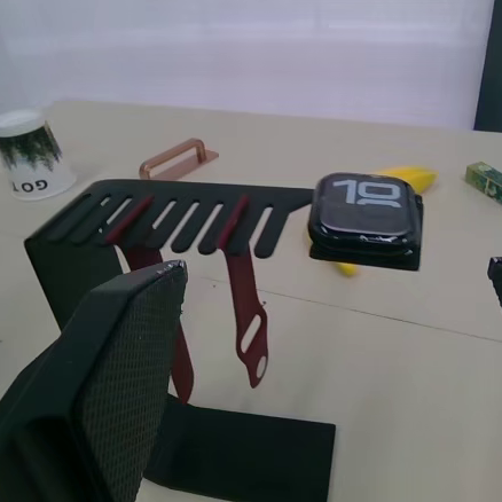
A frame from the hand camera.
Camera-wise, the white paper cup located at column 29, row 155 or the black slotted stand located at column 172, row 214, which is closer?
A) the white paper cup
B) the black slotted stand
B)
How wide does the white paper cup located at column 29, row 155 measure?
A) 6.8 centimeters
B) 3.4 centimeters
A)
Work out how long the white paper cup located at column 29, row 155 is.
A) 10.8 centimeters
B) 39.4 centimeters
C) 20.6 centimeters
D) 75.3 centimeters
A)
